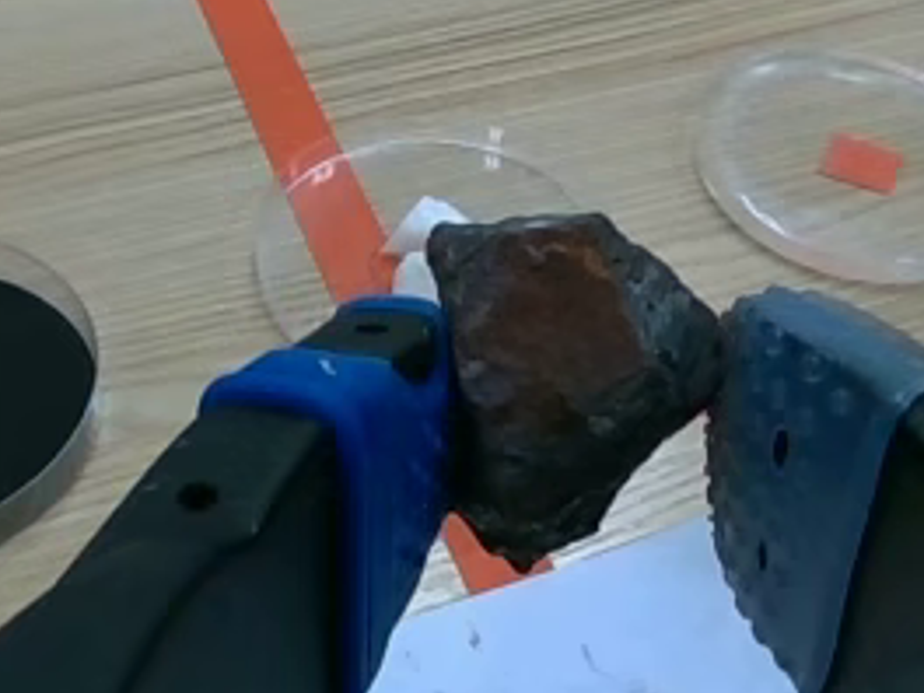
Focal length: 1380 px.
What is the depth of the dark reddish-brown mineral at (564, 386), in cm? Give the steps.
Physical span ≈ 2.4 cm
Edges: (461, 398), (718, 370)
Span in pixels = √((718 − 461)² + (398 − 370)²) = 259 px
Distance from the camera = focal length × physical span ÷ span in pixels = 1380 × 2.4 ÷ 259 = 12.8 cm
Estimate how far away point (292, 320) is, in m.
0.336
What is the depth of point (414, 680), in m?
0.277
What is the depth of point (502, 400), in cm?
13.0
